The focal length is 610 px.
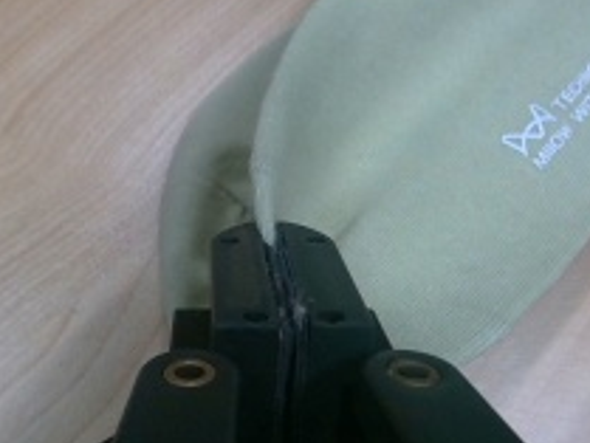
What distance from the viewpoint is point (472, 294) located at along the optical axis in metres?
0.116

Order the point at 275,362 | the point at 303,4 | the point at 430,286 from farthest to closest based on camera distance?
the point at 303,4 → the point at 430,286 → the point at 275,362

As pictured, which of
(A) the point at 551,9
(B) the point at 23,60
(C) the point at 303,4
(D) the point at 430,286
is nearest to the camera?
(D) the point at 430,286

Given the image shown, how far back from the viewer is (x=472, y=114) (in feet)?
0.419

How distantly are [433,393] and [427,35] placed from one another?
80 mm

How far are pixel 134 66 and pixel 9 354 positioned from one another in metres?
0.086

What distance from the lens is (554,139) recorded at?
129 mm

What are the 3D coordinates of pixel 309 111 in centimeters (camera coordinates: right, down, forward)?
(0.2, -2.0, 11.4)

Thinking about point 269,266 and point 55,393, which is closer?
point 269,266

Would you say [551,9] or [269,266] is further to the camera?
[551,9]

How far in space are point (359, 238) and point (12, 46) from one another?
0.117m

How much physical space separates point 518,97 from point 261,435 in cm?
8.8

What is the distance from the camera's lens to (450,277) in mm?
115

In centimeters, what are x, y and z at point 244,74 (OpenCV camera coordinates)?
(-1.4, -4.0, 16.9)

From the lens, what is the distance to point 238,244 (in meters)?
0.100

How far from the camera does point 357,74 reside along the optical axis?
0.391ft

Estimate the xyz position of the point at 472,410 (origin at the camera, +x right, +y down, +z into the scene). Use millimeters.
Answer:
(19, 21, 70)

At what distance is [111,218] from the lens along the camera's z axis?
149mm

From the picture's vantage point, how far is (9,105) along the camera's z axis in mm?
158

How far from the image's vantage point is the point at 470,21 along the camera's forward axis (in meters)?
0.134

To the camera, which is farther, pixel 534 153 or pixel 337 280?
pixel 534 153

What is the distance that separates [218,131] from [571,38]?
0.079 meters

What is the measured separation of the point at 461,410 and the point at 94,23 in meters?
0.151
